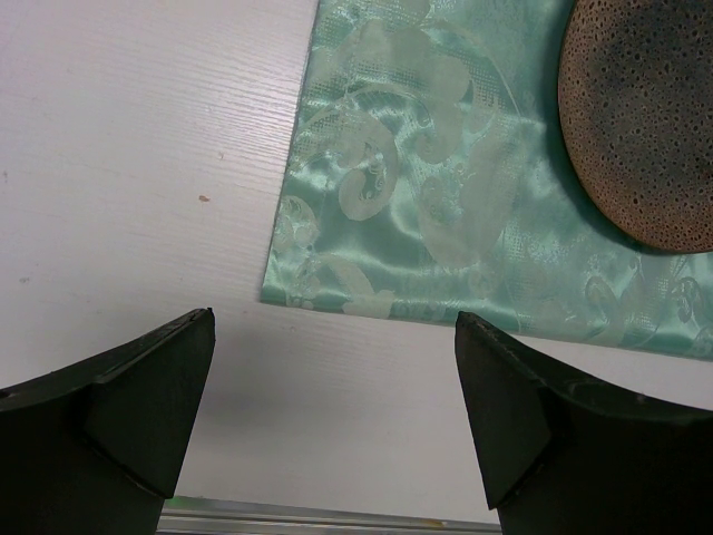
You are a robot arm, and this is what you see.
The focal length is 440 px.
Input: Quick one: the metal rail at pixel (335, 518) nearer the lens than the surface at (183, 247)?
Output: No
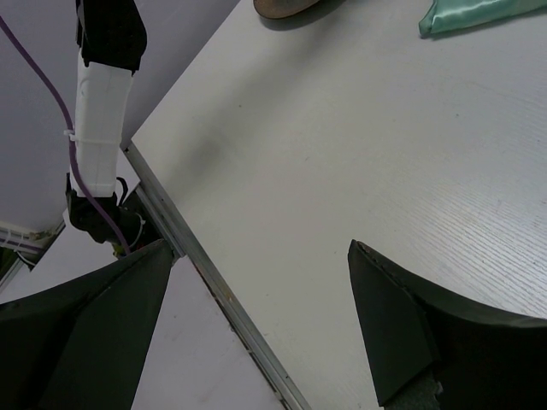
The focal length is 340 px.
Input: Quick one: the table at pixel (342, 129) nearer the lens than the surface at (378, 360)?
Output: No
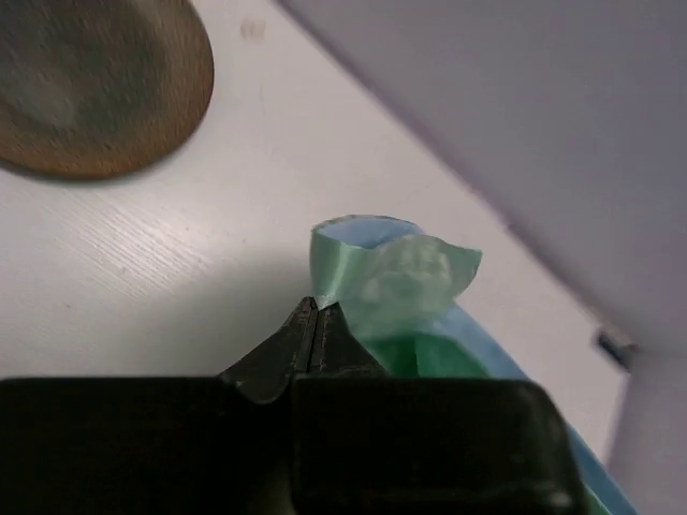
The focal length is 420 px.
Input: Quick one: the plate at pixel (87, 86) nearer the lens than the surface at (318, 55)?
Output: Yes
